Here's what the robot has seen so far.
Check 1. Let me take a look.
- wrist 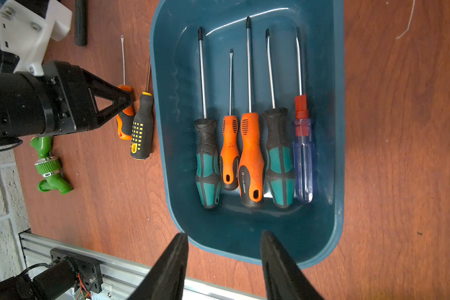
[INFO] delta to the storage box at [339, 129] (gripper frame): right 0.074m; up 0.048m; forward 0.045m
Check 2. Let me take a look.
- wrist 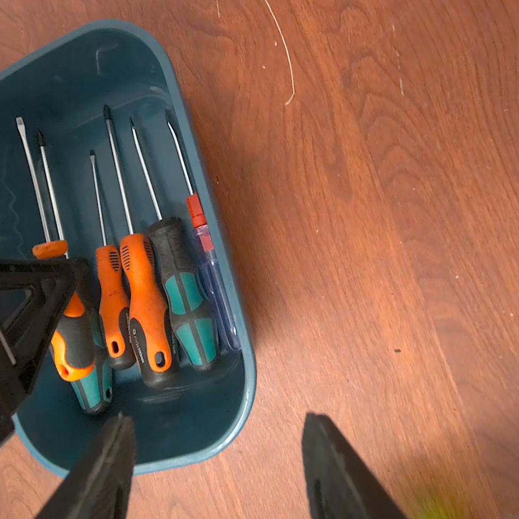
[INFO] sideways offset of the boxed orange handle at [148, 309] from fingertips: left 0.054m
